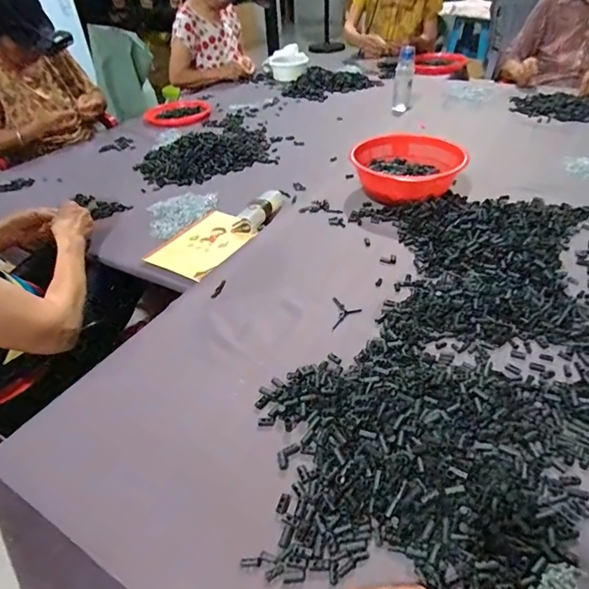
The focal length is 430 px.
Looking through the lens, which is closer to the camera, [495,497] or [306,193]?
[495,497]

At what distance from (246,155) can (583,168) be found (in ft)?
2.82

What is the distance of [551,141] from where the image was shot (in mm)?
1144

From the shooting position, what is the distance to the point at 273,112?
1618 mm

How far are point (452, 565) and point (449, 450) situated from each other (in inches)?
4.17

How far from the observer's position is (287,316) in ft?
2.16

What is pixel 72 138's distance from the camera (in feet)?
5.02

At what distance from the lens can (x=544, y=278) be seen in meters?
0.69

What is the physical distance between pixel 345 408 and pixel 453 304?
0.25 meters

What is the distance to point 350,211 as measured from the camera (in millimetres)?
921

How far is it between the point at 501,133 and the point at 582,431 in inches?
37.83

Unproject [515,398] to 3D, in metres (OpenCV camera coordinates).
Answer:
(0.260, 0.122, 0.509)

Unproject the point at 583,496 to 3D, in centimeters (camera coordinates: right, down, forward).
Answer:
(28.8, 20.1, 43.1)

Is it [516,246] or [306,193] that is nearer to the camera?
[516,246]

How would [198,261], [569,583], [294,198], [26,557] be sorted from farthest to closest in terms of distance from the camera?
[294,198] → [198,261] → [26,557] → [569,583]

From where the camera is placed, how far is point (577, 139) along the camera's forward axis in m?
1.14

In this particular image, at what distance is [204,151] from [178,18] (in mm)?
1189

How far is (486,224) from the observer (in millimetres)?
769

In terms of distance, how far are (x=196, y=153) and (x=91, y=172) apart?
425 millimetres

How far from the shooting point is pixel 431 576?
1.248 feet

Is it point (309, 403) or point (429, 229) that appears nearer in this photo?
point (309, 403)

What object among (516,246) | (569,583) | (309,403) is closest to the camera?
(569,583)

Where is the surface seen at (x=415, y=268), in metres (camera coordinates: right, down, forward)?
(0.208, -0.044, 0.746)
